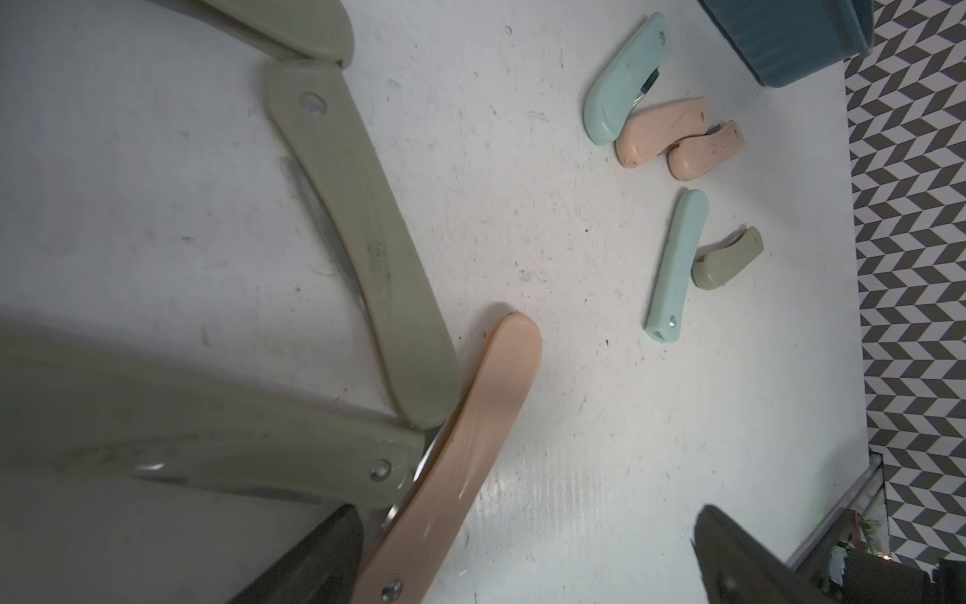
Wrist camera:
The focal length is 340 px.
gripper advance to level with the blue storage box at (790, 39): 26.2 centimeters
gripper lateral delta to the blue storage box at (790, 39): right by 21.3 centimeters
Vertical gripper aim correction toward the blue storage box at (790, 39) (wrist cam): up
